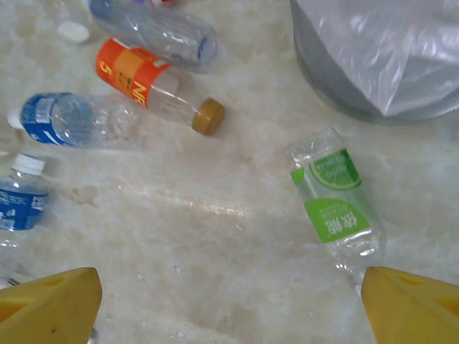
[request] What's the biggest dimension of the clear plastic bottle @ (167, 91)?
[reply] 0.15 m.
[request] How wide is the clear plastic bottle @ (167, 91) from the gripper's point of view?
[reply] 0.05 m.
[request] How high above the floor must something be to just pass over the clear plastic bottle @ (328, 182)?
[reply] 0.06 m.
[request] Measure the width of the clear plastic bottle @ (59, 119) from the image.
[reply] 0.06 m.
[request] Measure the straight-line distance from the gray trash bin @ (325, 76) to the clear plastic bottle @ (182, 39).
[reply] 0.16 m.
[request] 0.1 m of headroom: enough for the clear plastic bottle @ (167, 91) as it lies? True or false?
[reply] True.
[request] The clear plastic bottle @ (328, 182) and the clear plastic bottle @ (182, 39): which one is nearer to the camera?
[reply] The clear plastic bottle @ (328, 182).
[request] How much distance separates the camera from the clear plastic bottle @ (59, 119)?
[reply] 0.32 m.
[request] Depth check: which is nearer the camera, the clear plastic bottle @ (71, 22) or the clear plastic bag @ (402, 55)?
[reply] The clear plastic bag.
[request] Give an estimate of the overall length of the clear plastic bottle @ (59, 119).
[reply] 0.16 m.
